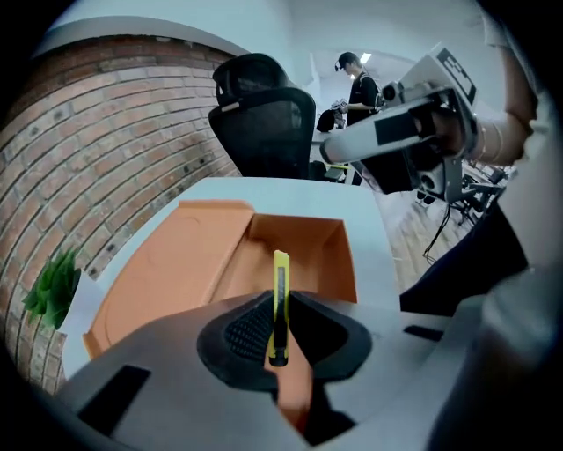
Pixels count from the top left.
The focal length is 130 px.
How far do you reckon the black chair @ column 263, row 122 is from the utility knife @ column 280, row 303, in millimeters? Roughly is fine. around 521 millimeters
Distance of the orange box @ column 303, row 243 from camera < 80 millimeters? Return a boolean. false
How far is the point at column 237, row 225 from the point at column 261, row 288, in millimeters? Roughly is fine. around 88 millimeters
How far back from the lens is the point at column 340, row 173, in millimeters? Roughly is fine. around 703 millimeters
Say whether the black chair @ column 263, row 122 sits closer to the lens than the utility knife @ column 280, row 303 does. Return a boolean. false
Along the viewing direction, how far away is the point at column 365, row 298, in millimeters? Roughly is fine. around 141 millimeters
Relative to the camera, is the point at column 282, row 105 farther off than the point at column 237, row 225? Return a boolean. true
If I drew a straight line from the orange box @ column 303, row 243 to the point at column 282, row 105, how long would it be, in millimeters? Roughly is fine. around 408 millimeters
